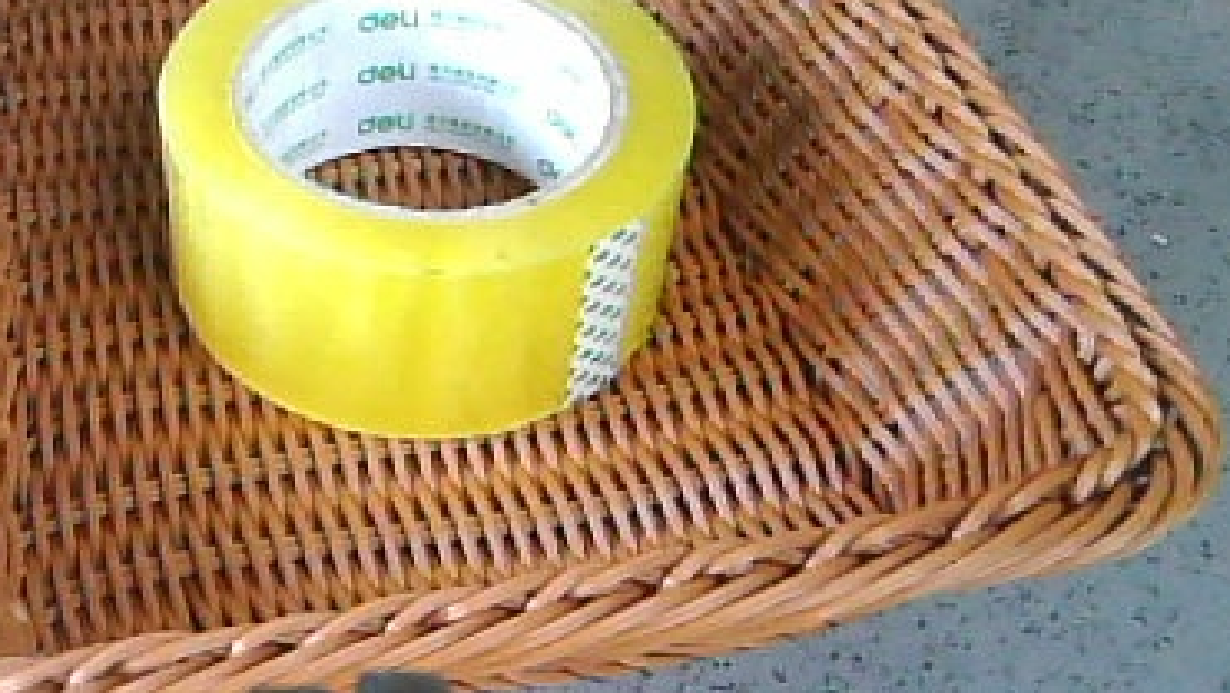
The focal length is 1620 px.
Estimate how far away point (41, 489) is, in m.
0.325
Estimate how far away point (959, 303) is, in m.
0.318
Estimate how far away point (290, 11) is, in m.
0.351
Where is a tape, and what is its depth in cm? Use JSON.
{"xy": [366, 313], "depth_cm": 30.6}
